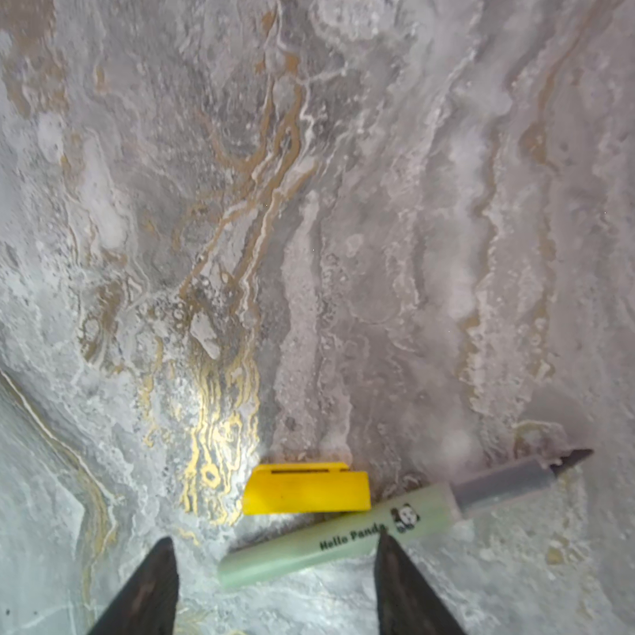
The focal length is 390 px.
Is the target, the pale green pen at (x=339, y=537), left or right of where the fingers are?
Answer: right
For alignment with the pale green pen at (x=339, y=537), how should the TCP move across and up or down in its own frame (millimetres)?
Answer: The gripper should go 22mm right and 21mm down.
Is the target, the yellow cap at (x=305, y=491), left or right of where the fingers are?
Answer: right
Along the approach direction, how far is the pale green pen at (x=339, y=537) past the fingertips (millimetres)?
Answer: The pale green pen at (x=339, y=537) is 22mm ahead.
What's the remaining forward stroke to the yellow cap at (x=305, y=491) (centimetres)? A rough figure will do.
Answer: Looks like 3cm.
